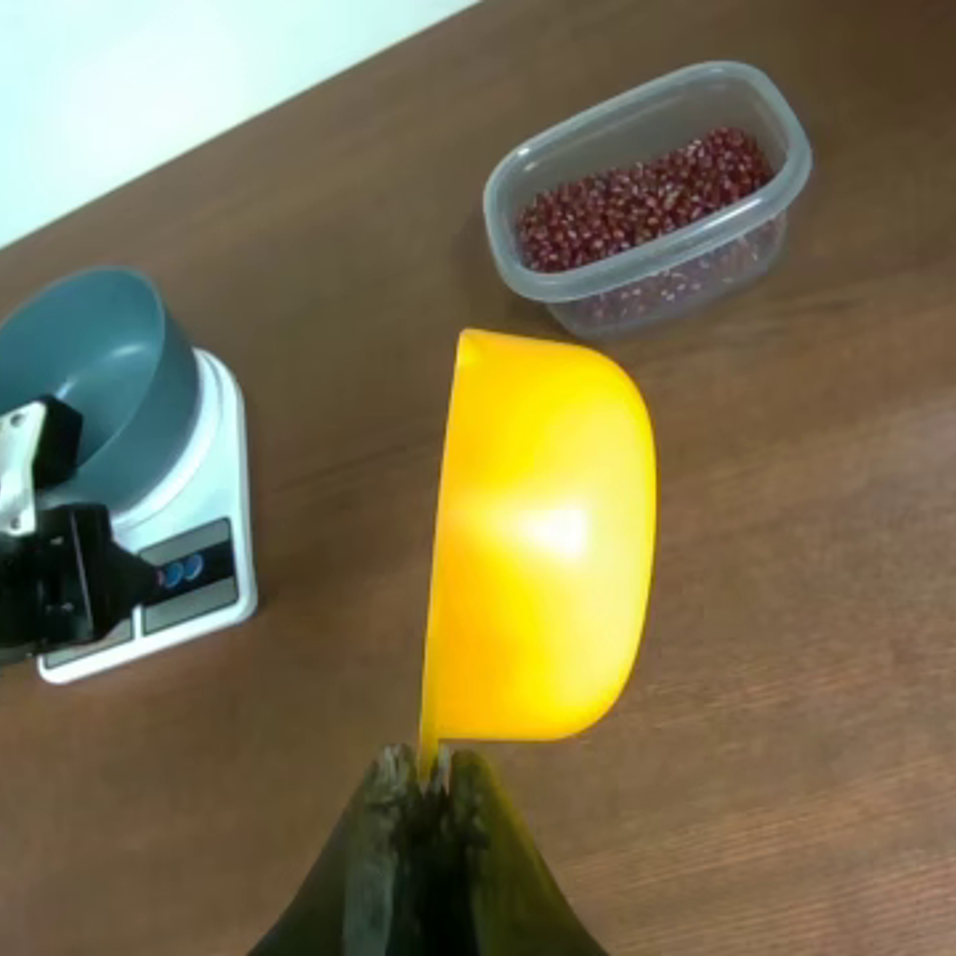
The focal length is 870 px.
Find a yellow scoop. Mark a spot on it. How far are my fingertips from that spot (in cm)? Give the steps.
Where the fingertips would meet: at (439, 792), depth ~ 9.5 cm
Yellow scoop: at (545, 495), depth ~ 9.5 cm
Ahead = object depth - fingertip depth = 9.5 - 9.5 = 0.0 cm
Right of the fingertips ~ 1.2 cm
Down from the fingertips ~ -3.3 cm
Distance = sqrt(ahead**2 + right**2 + down**2) = sqrt(0.0**2 + 1.2**2 + (-3.3)**2) = 3.5 cm
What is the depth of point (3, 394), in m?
0.56
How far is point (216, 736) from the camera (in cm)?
47.1
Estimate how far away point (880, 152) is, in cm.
48.0
